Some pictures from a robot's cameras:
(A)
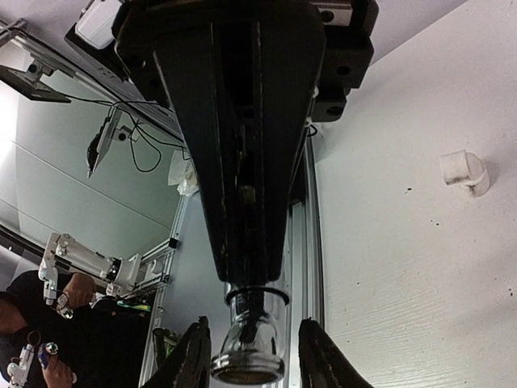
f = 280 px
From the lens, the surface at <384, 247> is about 32.1 centimeters away.
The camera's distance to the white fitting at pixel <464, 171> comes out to 22.7 centimeters.
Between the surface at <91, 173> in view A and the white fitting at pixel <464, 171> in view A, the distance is 74.7 centimeters.
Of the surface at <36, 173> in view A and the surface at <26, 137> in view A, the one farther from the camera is the surface at <36, 173> in view A.
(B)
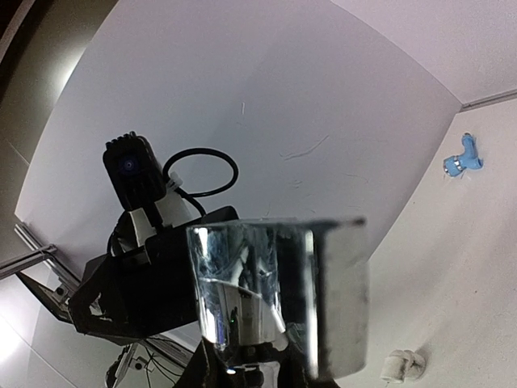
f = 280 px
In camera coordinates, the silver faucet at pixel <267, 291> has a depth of 7.2 centimeters.
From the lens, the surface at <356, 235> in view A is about 36.4 centimeters away.
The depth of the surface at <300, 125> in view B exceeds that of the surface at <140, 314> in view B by 45.1 centimeters.
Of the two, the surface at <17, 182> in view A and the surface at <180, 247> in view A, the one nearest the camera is the surface at <180, 247> in view A.
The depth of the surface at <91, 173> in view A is 63.0 centimeters.
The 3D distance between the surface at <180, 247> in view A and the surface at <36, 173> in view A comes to 153.1 centimeters.
